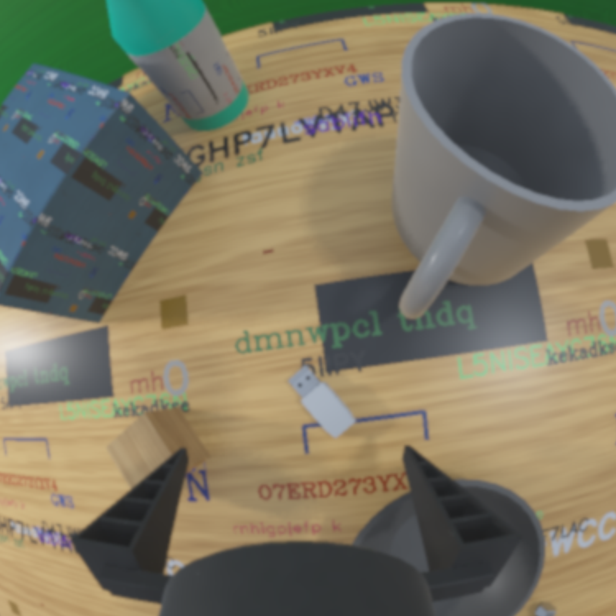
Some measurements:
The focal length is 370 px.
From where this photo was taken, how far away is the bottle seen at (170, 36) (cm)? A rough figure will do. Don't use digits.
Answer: Fourteen centimetres
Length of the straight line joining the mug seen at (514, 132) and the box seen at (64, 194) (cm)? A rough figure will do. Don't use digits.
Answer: Twenty-two centimetres
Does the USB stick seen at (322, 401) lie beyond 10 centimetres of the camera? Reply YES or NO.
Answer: YES
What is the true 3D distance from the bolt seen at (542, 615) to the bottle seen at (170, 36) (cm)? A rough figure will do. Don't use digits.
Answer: Thirty-seven centimetres
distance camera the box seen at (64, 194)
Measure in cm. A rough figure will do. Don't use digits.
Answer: Fourteen centimetres
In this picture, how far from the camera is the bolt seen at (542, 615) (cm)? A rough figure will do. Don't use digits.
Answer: Thirteen centimetres
